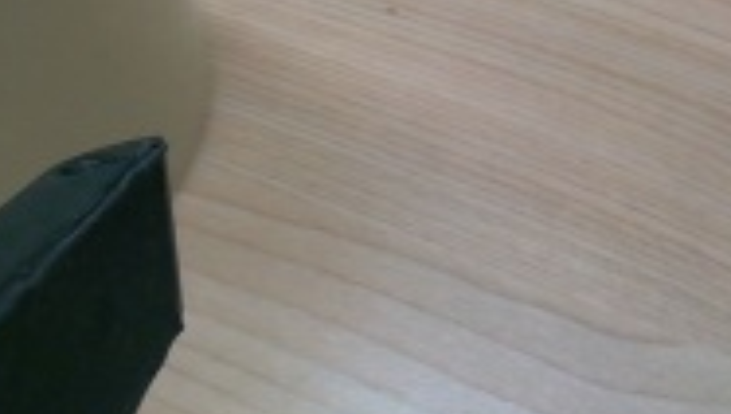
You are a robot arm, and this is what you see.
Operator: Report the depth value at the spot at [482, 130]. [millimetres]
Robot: about 187mm
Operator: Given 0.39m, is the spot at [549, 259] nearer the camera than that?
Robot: yes
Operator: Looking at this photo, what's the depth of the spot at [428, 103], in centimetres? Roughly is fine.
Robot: about 19cm
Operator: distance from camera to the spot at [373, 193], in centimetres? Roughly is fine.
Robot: about 18cm
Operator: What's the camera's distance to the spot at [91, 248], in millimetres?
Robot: about 79mm
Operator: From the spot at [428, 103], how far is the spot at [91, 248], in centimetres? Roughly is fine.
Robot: about 12cm
